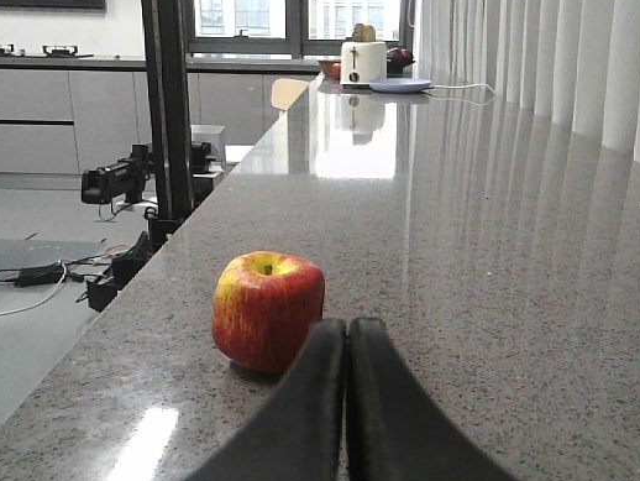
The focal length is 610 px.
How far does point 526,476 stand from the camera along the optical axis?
29.8 centimetres

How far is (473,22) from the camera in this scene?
7.821 ft

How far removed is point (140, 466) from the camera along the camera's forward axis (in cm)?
30.6

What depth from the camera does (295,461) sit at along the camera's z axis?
0.07m

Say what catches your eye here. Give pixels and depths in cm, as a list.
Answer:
- toaster [362, 61]: 216.1 cm
- apple [266, 310]: 35.7 cm

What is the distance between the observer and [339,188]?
83.0 centimetres

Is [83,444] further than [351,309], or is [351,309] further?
[351,309]

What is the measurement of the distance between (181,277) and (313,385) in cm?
45.9

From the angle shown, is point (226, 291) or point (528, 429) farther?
point (226, 291)

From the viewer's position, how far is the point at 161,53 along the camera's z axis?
6.650 feet

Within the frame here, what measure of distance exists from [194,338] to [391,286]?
0.561 ft

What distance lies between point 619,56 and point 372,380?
3.856 feet

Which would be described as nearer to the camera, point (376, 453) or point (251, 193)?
point (376, 453)

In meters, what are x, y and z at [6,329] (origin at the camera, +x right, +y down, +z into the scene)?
(-1.099, 0.311, 2.247)

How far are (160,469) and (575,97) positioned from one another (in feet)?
4.22

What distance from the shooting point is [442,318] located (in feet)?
1.51

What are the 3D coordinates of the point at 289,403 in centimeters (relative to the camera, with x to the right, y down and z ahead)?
(-0.4, 2.3, 8.9)

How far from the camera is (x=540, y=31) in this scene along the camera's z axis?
1528 millimetres
